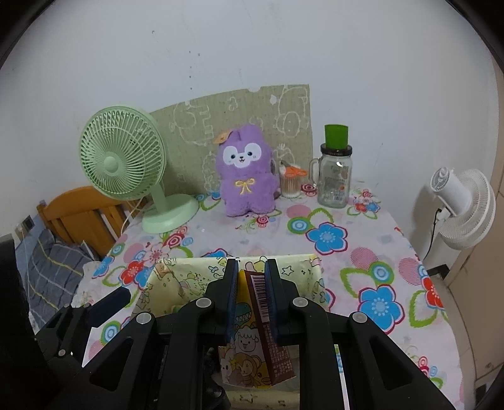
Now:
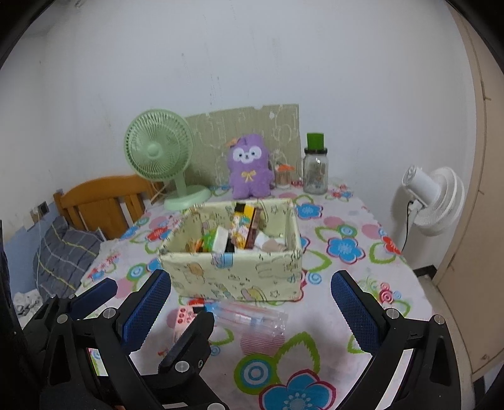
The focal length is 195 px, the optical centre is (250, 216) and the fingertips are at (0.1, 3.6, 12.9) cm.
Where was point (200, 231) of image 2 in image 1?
[177, 293]
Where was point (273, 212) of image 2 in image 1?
[286, 273]
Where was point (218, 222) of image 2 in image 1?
[201, 283]
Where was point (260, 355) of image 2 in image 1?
out of view
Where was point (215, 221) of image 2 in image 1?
[196, 282]
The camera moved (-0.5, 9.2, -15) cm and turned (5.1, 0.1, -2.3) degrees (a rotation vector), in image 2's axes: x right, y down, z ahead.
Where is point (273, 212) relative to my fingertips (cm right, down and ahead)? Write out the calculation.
Same point in image 1: (286, 273)
Lens distortion: small
Without the rotation = (286, 273) rotated by (-5.1, -0.1, 2.3) degrees = (284, 294)
Disparity in y = 294 − 212 = 82 px
Pixels from centre = 294 − 216 = 78 px
Depth = (focal length × move down − pixels from centre × move ahead) ÷ disparity = (195 × 9.2 − 78 × (-15)) ÷ 82 = (1794 − (-1170)) ÷ 82 = 2964 ÷ 82 = 36.1 cm
Right of the camera = (x − centre x) × depth ÷ focal length = (273 − 250) × 36.1 ÷ 195 = 4.3 cm
Down from the camera = (y − centre y) × depth ÷ focal length = (212 − 216) × 36.1 ÷ 195 = -0.7 cm
Offset = (right, down, depth) − fingertips = (4.3, -0.7, 36.1) − (0.1, 3.6, 12.9) = (4.2, -4.3, 23.2) cm
Between the fingers? no
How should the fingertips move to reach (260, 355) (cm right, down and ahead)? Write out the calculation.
Same point in image 1: out of view, so can't triangulate
Estimated depth ≈ 19.7 cm
Right of the camera ≈ 1.2 cm
Down from the camera ≈ 17.4 cm
Offset = (right, down, depth) − fingertips = (1.2, 17.4, 19.7) − (0.1, 3.6, 12.9) = (1.1, 13.8, 6.8) cm
Between the fingers? no
